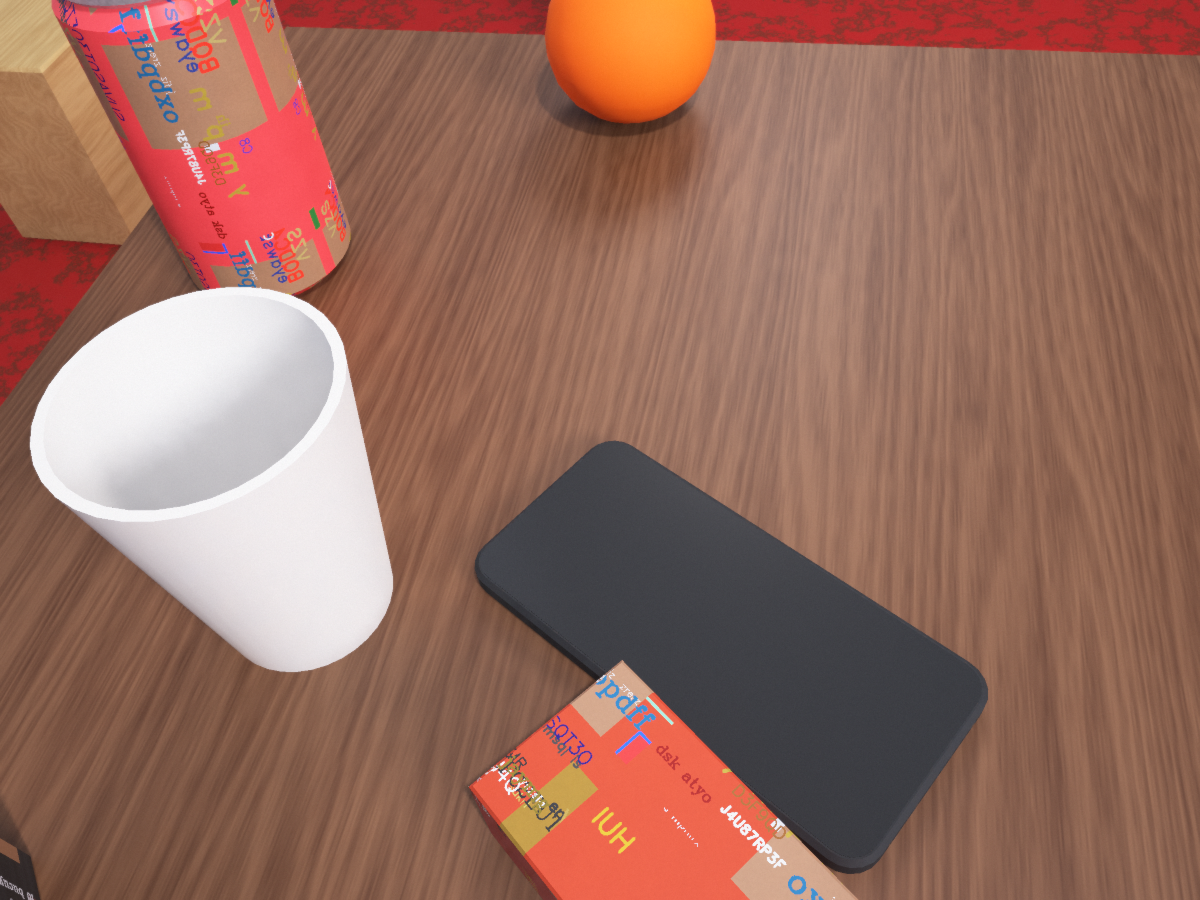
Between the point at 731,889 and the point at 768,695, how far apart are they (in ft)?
0.21

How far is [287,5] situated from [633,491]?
73.31 inches

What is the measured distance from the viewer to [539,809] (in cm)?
22.9

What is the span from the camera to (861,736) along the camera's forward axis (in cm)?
26.2

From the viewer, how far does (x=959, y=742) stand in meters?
0.26

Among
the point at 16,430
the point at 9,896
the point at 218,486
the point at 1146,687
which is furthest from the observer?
the point at 16,430

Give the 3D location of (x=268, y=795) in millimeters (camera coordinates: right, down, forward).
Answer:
(-91, 95, 273)

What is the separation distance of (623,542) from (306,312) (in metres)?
0.12

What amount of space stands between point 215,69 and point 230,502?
177mm

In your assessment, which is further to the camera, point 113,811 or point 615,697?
point 113,811

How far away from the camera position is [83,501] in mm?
220

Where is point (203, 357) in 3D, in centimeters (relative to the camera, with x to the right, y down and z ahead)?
(-10.9, -2.5, 27.2)

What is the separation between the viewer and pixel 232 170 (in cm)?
34.8

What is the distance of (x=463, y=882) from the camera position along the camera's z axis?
0.25 m

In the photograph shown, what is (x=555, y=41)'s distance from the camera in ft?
1.40

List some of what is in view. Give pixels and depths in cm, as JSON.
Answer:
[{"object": "cup", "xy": [207, 434], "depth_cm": 28.7}]

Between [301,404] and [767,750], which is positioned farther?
[301,404]

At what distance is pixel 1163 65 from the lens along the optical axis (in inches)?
18.04
